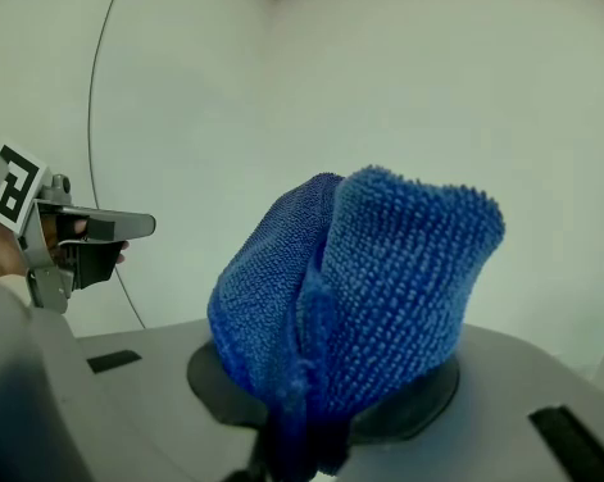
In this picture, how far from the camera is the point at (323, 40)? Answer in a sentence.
The point at (323, 40) lies at roughly 65.2 cm from the camera.
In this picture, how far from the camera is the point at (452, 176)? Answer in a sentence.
The point at (452, 176) lies at roughly 54.9 cm from the camera.
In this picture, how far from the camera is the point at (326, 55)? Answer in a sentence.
The point at (326, 55) lies at roughly 66.9 cm from the camera.
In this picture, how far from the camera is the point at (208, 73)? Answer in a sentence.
The point at (208, 73) lies at roughly 61.4 cm from the camera.
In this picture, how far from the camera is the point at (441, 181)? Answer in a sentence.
The point at (441, 181) lies at roughly 57.3 cm from the camera.
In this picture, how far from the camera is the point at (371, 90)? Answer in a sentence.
The point at (371, 90) lies at roughly 61.8 cm from the camera.
